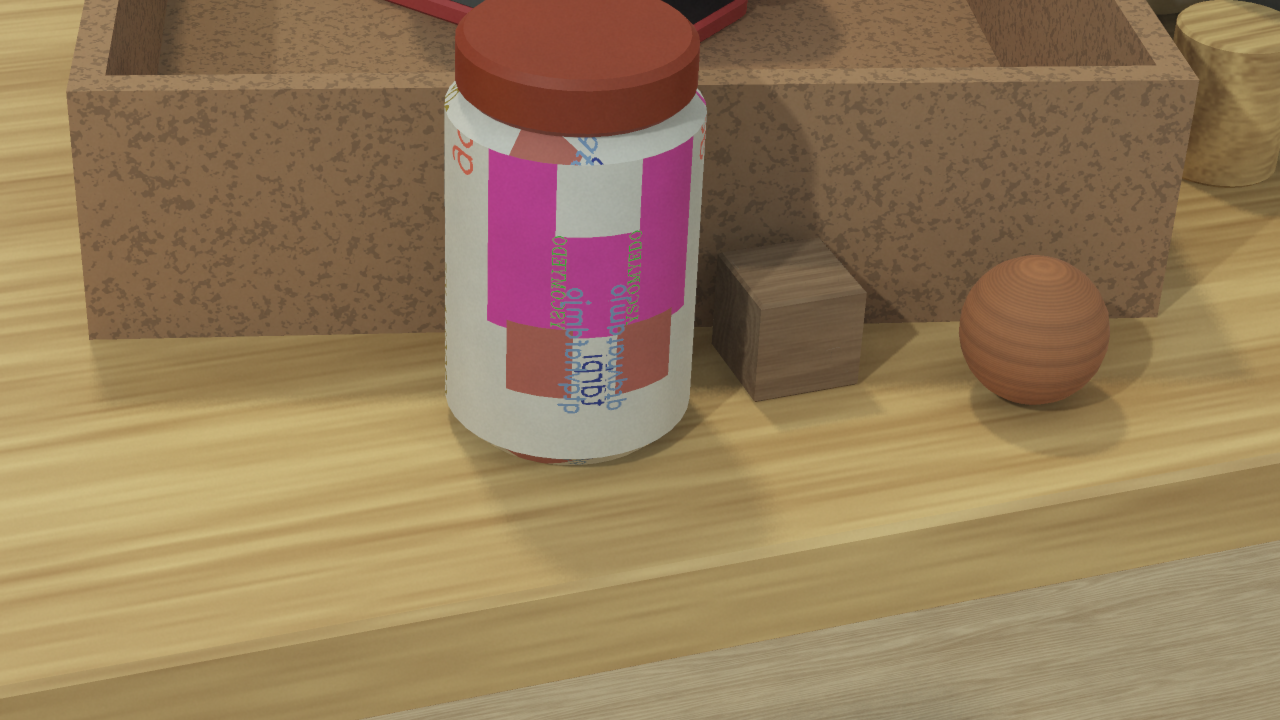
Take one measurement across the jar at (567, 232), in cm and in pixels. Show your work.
True size ≈ 6.3 cm
Edge pixels: (445, 232), (699, 232)
Size in the image = 699 - 445 = 254 px
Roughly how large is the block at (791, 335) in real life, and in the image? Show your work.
True size ≈ 4.1 cm
Edge pixels: (778, 244), (800, 393)
Size in the image = sqrt((800 - 778)^2 + (393 - 244)^2) = 151 px
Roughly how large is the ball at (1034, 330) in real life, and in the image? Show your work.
True size ≈ 3.9 cm
Edge pixels: (959, 330), (1109, 330)
Size in the image = 1109 - 959 = 150 px
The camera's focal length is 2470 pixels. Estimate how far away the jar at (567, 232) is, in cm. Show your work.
Distance = focal length * true size / size in the image = 2470 * 6.3 / 254 = 61.3 cm
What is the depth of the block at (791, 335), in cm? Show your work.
Distance = focal length * true size / size in the image = 2470 * 4.1 / 151 = 67.1 cm
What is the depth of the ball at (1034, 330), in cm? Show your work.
Distance = focal length * true size / size in the image = 2470 * 3.9 / 150 = 64.2 cm
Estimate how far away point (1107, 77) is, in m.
0.665
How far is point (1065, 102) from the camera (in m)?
0.665
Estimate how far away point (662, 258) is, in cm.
60.2
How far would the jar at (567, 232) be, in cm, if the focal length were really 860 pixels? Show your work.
Distance = focal length * true size / size in the image = 860 * 6.3 / 254 = 21.3 cm
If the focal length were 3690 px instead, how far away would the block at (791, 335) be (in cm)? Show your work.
Distance = focal length * true size / size in the image = 3690 * 4.1 / 151 = 100.2 cm
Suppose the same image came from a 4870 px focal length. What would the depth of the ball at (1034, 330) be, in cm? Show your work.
Distance = focal length * true size / size in the image = 4870 * 3.9 / 150 = 126.6 cm
